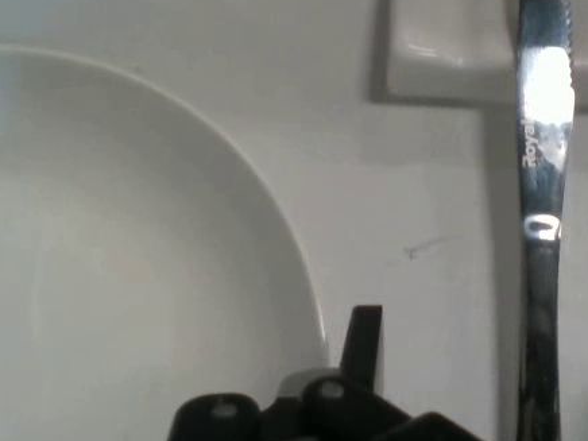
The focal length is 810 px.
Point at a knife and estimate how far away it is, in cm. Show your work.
Location: (545, 99)
Edges: (519, 168), (565, 168)
Apparent size = 565 - 519 = 46 px
Real size ~ 1.4 cm
Distance from the camera = focal length * real size / apparent size = 810 * 1.4 / 46 = 24.7 cm
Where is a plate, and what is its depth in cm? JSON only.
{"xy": [143, 285], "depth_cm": 23.4}
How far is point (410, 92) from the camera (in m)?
0.262
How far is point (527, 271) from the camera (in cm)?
24.3
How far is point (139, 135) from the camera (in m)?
0.233
